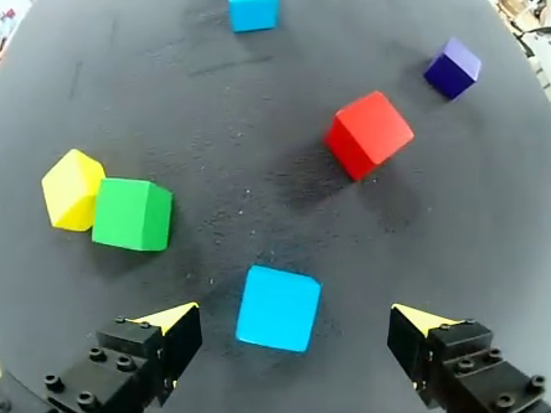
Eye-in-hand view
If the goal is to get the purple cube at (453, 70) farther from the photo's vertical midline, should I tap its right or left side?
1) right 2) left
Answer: 2
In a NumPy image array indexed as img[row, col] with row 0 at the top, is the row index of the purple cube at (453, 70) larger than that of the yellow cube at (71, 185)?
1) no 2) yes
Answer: 1
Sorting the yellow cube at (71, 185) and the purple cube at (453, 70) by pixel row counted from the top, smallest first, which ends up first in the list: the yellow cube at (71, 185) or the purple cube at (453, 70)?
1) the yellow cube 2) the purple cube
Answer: 2
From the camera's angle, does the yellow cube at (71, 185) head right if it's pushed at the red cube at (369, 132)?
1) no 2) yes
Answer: 2
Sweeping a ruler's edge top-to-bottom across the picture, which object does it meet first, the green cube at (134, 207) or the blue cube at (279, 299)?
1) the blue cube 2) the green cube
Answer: 2
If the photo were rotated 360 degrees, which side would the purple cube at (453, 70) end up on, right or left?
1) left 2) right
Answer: 2
